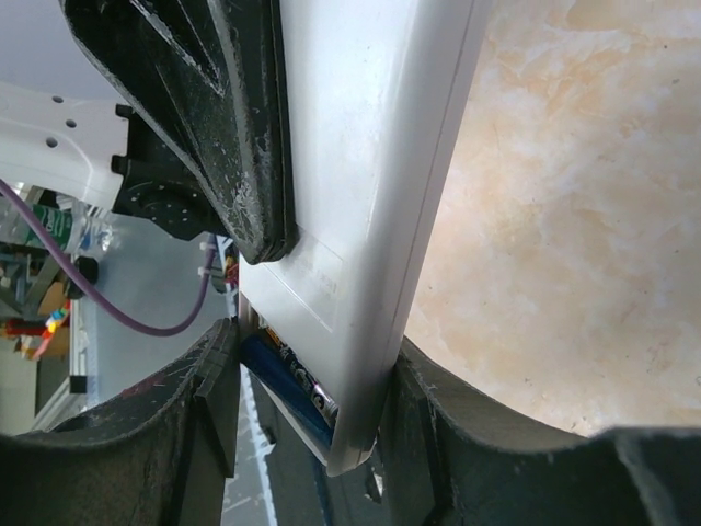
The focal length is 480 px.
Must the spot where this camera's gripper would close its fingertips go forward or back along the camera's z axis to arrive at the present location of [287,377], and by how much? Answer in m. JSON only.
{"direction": "back", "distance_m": 0.021}

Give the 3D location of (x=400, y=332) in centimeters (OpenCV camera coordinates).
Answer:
(1.1, 1.5, 10.2)

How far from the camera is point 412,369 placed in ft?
0.335

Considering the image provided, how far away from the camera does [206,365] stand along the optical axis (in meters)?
0.100

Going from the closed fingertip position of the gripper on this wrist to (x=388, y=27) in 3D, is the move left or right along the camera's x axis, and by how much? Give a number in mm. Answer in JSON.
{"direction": "right", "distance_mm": 18}

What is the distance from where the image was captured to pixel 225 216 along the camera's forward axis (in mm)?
106

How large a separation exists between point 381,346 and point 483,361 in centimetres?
19.5

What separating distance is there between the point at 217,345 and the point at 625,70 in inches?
10.06

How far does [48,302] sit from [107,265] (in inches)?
98.62

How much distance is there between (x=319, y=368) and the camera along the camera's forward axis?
11.0cm

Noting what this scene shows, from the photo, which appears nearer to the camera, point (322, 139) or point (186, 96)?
point (322, 139)

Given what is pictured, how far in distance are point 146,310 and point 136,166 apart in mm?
331

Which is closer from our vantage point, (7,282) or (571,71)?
(571,71)

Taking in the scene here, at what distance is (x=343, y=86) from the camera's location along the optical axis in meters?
0.079

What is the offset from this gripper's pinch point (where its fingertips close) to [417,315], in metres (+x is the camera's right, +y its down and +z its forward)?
(0.057, 0.013, 0.168)

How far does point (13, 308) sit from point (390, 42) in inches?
157.44

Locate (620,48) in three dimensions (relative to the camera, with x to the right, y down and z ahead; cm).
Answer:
(14.3, -11.4, 25.9)

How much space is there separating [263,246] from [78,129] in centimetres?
28.7

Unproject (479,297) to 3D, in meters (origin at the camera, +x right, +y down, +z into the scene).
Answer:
(0.077, 0.021, 0.288)

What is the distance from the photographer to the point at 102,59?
111mm

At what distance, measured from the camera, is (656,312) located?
225 mm

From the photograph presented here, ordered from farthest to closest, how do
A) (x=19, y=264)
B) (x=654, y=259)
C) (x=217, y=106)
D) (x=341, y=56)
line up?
(x=19, y=264) > (x=654, y=259) > (x=217, y=106) > (x=341, y=56)

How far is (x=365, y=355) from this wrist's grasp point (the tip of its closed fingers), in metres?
0.050

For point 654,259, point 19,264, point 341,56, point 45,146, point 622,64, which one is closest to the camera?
point 341,56

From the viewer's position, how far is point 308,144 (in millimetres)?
91

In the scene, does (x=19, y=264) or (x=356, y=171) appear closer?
(x=356, y=171)

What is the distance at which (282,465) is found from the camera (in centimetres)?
37.0
